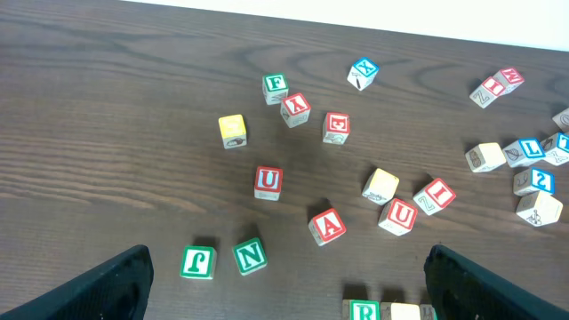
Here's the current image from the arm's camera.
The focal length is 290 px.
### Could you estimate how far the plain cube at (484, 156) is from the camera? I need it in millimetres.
378 mm

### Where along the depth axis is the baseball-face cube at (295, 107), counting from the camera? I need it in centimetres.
38.4 cm

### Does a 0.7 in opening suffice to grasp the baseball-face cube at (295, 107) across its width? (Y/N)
N

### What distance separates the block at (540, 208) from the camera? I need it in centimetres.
35.3 cm

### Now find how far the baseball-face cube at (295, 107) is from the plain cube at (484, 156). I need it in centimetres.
25.9 cm

